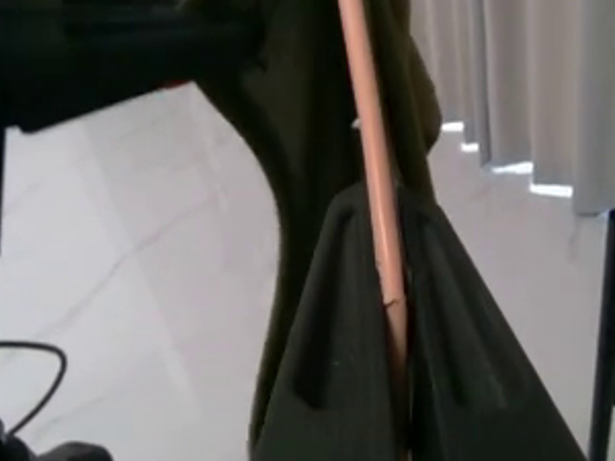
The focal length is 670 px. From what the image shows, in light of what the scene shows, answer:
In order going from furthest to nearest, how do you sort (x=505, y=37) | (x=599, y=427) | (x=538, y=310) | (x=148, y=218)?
(x=148, y=218) > (x=505, y=37) > (x=538, y=310) > (x=599, y=427)

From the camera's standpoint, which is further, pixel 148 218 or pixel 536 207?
pixel 148 218

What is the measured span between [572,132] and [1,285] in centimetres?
176.4

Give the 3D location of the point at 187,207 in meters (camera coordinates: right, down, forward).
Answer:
(-0.395, -0.077, 2.208)

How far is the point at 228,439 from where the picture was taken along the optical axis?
1.427m

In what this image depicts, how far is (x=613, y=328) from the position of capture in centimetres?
73.8

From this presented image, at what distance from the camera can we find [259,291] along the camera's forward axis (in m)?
1.796

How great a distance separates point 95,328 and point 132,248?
34.4 cm

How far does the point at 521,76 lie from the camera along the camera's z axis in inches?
73.52

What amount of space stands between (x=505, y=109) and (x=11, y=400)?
1.568 meters

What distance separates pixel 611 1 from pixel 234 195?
4.117 feet

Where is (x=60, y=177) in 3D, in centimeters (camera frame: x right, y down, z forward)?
(-96.1, -21.0, 260.2)

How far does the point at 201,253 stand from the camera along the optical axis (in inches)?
78.41

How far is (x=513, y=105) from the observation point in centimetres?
193.1

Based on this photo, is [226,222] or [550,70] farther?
[226,222]

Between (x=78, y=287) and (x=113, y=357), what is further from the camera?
(x=78, y=287)

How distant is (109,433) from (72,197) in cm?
116.5

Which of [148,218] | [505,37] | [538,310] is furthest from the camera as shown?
[148,218]

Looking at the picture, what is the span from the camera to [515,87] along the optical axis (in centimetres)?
189.3

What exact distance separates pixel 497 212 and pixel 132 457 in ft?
3.844

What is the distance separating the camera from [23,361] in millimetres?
1761

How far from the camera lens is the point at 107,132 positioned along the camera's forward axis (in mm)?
2837

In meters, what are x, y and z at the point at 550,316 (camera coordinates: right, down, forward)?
(0.576, 0.203, 1.553)
